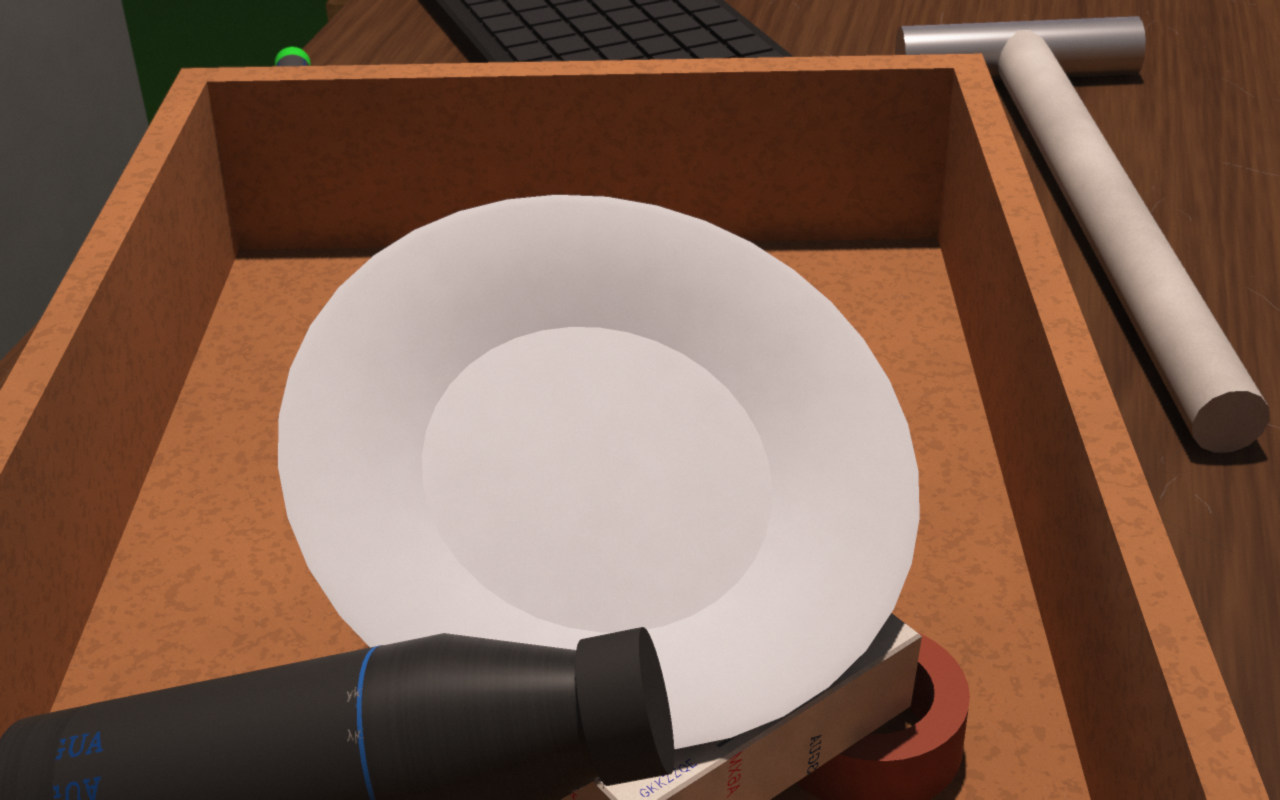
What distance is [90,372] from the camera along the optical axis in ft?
1.590

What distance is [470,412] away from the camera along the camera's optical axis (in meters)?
0.420

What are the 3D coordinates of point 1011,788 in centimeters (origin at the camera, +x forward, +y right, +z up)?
(42.0, 9.5, -9.9)

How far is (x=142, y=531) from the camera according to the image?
0.512 meters

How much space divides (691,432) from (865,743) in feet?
0.295

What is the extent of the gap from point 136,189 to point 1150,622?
351mm

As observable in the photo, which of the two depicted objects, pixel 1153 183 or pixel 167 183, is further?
pixel 1153 183

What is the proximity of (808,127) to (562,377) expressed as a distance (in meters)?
0.227

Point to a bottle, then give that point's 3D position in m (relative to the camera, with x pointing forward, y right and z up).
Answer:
[367, 728], at (0.321, -0.053, -0.064)

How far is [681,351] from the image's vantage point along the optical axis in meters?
0.442

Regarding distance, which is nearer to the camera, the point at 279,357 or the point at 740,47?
the point at 279,357

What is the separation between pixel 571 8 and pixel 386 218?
21.4cm

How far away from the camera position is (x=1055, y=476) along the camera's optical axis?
0.450m

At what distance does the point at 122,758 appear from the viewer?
1.080 feet

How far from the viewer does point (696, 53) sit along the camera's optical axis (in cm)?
76.0

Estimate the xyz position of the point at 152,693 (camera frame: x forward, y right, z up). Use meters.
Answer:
(0.345, -0.102, -0.062)

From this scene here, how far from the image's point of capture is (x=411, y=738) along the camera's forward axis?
12.55 inches

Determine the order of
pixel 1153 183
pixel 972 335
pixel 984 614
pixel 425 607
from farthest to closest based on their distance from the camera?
pixel 1153 183
pixel 972 335
pixel 984 614
pixel 425 607
